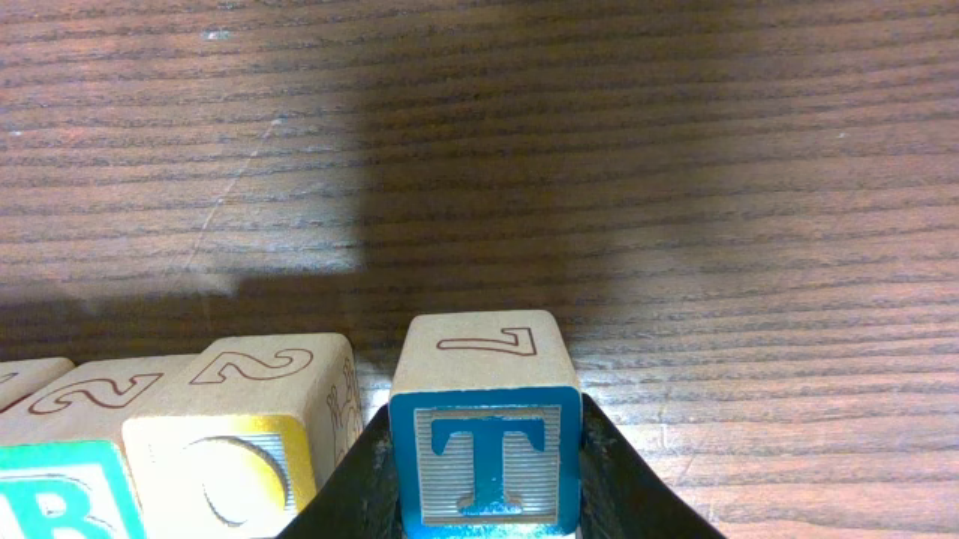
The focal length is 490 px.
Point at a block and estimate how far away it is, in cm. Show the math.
Pixel: (484, 396)
Edge pixels: (392, 426), (580, 422)
Apparent size = sqrt((580 - 392)^2 + (426 - 422)^2) = 188 px
Real size ≈ 3.0 cm
Distance from the camera = focal length * real size / apparent size = 490 * 3.0 / 188 = 7.8 cm
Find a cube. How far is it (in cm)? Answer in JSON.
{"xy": [68, 496], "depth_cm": 7.9}
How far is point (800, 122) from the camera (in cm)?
9.1
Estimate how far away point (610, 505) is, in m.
0.061
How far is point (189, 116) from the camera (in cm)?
9.2
